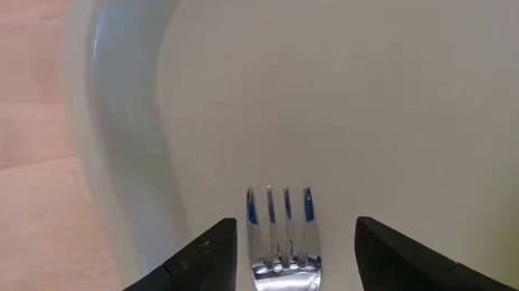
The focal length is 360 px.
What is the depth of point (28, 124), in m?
0.125
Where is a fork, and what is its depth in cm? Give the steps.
Location: (286, 261)
Endpoints: (253, 283), (321, 275)
Size in the image = √((321 - 253)² + (283 - 275)²) = 68 px
Physical size ≈ 2.5 cm
Depth = focal length · physical size / size in the image = 360 · 2.5 / 68 = 13.2 cm
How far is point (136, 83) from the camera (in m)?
0.114
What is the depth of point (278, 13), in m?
0.112
